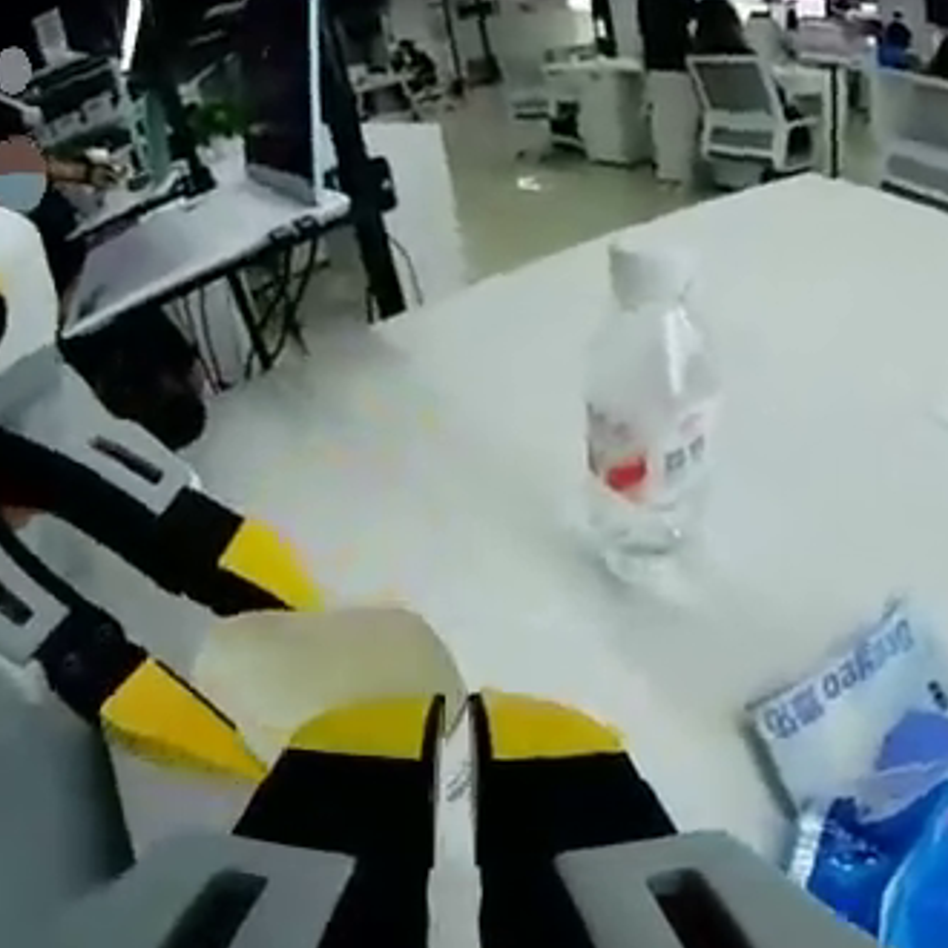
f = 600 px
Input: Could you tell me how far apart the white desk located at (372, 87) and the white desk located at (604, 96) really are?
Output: 245 cm
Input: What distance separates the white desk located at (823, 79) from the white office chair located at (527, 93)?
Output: 254 cm
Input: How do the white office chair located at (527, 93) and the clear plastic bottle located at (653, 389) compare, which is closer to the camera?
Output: the clear plastic bottle
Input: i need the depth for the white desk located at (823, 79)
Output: 252 cm
